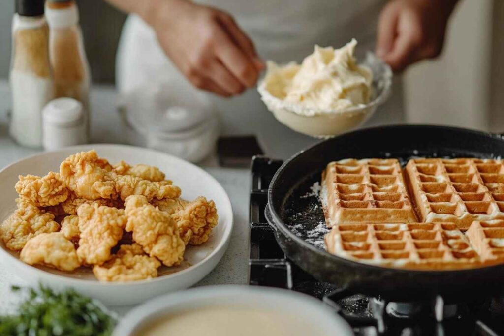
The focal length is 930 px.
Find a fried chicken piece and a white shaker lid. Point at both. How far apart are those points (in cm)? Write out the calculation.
Fried chicken piece: at (154, 230), depth ≈ 88.4 cm
White shaker lid: at (63, 112), depth ≈ 111.7 cm
Offset in the image plane ≈ 18.3 cm
Depth offset = 111.7 − 88.4 = 23.3 cm
Straight-line distance = √(offset in the image plane² + depth offset²) = √(18.3² + 23.3²) = 29.6 cm
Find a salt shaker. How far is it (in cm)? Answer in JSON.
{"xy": [63, 124], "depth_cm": 111.7}
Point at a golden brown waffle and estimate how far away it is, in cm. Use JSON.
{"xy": [404, 245], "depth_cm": 90.6}
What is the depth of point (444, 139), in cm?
108.4
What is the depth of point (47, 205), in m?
0.94
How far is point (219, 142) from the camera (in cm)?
119.9
